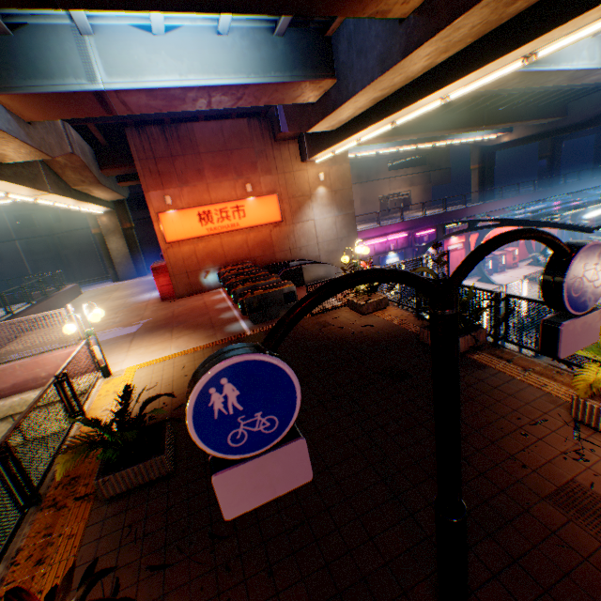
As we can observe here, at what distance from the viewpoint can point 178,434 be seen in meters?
5.90

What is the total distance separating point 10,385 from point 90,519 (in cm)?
674

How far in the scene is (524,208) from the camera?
22172 millimetres

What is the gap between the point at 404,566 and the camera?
10.5ft

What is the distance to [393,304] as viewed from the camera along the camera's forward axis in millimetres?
12539

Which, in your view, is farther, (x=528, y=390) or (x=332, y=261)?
(x=332, y=261)

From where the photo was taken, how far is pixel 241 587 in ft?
10.8

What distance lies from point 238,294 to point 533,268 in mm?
32365

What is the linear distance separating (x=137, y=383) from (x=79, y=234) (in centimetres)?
3581

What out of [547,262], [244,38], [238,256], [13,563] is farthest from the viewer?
[238,256]

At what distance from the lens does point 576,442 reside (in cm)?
425

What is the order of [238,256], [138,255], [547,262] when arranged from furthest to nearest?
[138,255]
[238,256]
[547,262]

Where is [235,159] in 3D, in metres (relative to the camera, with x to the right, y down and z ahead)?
(-3.64, -7.88, 16.75)

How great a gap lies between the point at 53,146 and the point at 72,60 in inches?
168

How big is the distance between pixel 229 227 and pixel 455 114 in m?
22.3

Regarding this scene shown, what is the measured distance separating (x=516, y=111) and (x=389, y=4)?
29.7 m

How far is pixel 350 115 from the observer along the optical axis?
11.9 meters

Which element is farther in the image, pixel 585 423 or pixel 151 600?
pixel 585 423

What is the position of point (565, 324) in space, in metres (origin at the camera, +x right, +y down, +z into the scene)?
(2.00, 0.18, 2.27)

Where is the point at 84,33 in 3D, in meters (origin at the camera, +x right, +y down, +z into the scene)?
(-5.53, -6.82, 7.67)

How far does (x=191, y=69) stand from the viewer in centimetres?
877

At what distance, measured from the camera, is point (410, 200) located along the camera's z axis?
5097 centimetres

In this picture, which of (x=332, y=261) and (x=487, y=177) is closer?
(x=332, y=261)
